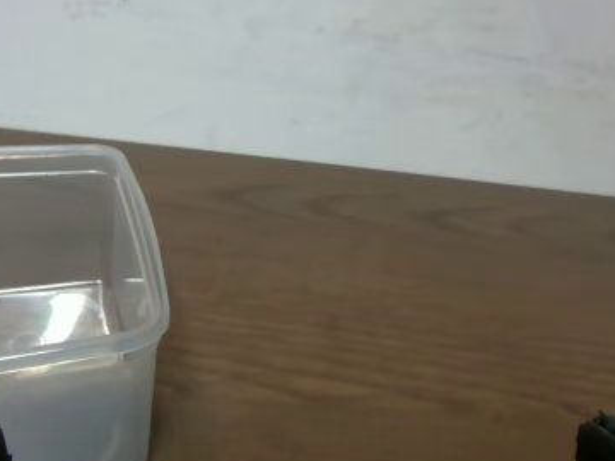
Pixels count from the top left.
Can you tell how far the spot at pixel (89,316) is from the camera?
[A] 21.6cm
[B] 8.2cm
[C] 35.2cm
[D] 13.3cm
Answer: C
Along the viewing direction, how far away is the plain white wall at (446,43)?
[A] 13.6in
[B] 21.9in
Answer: B
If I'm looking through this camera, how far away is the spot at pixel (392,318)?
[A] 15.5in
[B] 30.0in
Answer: A
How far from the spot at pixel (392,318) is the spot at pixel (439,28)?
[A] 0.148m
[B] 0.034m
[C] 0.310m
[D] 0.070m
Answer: C
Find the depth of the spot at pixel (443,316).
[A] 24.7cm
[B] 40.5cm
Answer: B
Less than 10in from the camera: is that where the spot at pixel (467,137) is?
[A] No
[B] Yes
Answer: A
